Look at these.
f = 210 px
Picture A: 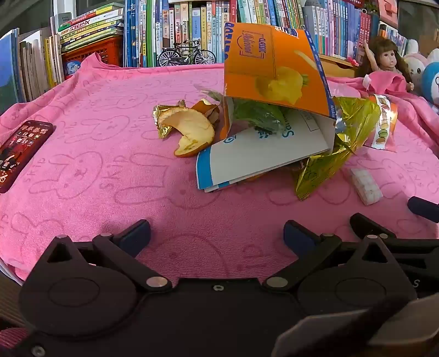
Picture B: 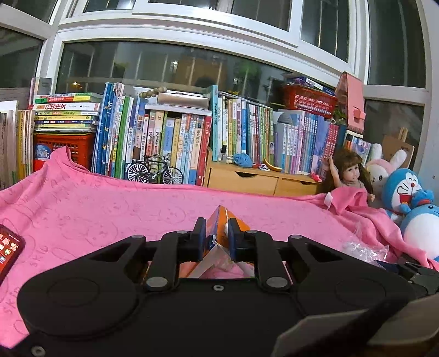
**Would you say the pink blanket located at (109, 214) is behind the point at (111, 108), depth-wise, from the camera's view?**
Nope.

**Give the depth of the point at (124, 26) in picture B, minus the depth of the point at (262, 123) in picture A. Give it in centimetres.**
42.8

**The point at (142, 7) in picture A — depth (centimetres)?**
42.9

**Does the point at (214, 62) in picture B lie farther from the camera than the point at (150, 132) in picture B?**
Yep.

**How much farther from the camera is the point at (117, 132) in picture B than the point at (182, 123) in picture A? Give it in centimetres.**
33.2

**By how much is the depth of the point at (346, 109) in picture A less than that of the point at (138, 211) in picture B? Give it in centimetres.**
25.5

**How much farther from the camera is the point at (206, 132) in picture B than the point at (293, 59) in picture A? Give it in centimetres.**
45.1

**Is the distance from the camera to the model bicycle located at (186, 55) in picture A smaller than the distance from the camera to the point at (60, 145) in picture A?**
Nope.

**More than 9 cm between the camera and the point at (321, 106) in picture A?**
Yep.

